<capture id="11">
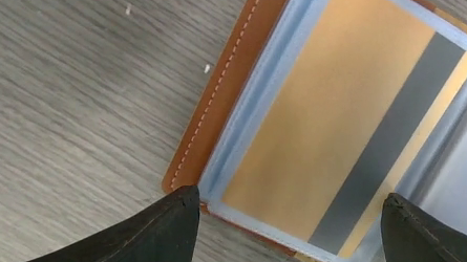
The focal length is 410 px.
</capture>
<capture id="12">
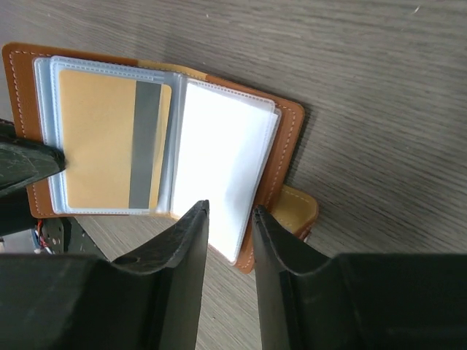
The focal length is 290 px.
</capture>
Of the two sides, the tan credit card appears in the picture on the left.
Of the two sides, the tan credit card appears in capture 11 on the right.
